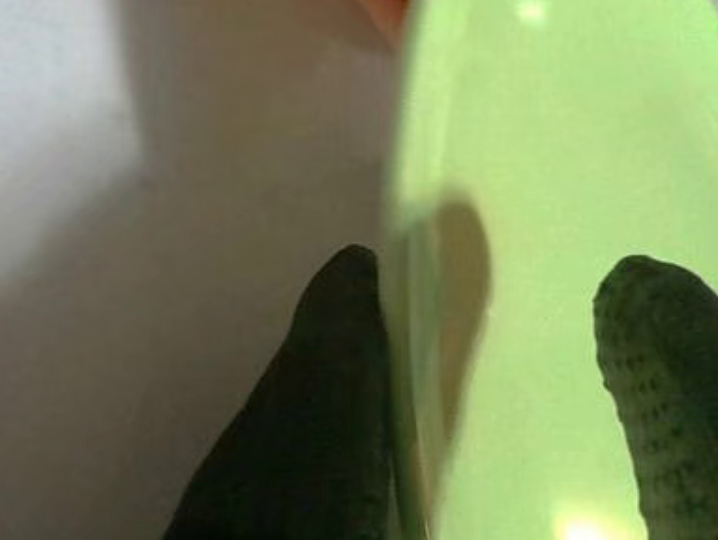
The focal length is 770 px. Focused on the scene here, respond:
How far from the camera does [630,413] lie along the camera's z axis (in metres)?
0.084

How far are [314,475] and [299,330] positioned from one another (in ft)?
0.052

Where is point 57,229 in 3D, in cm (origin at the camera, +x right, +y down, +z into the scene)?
(-4.1, -0.6, 10.6)

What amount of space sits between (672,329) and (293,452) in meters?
0.042

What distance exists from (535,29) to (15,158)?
10.0cm

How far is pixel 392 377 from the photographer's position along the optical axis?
0.078 meters

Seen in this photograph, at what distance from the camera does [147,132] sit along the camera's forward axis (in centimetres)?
12.5

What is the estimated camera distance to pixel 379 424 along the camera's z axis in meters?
0.070

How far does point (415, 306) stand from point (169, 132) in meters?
0.066

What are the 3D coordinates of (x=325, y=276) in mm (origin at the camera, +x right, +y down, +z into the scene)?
(-4, 1, 84)

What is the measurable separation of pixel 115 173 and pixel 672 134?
6.07 inches

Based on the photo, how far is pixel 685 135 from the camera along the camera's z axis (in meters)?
0.209

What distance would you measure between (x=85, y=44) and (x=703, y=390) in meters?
0.104

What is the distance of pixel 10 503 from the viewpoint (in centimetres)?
9.0

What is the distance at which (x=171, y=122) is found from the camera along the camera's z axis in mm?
130

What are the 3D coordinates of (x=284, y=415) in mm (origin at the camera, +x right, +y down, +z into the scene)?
(-6, 13, 67)

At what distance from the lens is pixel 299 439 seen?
6.6 centimetres

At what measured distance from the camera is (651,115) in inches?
7.71
